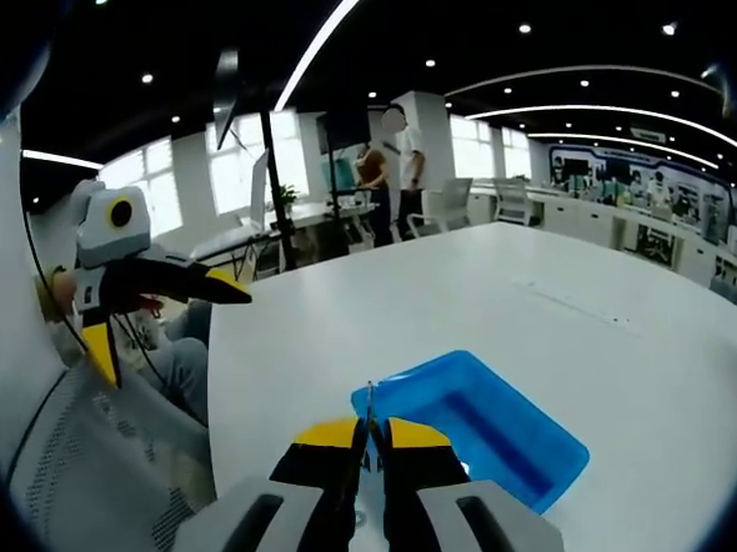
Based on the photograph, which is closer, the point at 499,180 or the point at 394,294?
the point at 394,294

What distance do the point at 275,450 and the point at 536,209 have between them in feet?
9.655

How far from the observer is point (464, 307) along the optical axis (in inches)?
16.64

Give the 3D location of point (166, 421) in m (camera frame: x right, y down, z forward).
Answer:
(-0.204, 0.142, 0.176)

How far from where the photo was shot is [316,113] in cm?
372.3

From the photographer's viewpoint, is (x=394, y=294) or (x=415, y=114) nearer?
(x=394, y=294)

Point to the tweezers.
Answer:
(370,402)

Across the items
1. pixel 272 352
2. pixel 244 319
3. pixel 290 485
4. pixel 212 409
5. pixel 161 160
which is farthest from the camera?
pixel 161 160

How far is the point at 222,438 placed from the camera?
209 millimetres

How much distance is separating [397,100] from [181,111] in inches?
132.34

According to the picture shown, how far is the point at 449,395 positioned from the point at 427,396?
2.5cm

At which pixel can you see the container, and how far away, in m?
(505, 438), 0.178 m

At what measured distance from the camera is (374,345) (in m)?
0.355

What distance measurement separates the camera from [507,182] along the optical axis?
94.92 inches

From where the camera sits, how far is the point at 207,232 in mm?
3490

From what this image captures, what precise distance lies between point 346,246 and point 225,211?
231.1 centimetres

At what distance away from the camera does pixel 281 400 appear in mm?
268

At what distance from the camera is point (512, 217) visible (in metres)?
2.448

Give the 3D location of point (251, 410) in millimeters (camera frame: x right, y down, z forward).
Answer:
(-134, 152, 252)
